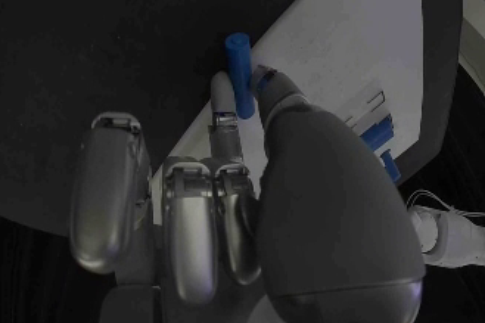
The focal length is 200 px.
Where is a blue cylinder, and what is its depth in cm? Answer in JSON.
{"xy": [238, 43], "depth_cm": 11.1}
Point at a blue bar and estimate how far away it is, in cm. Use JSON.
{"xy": [378, 134], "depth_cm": 19.6}
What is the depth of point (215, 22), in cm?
11.1
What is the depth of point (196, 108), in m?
0.15
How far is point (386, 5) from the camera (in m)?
0.12
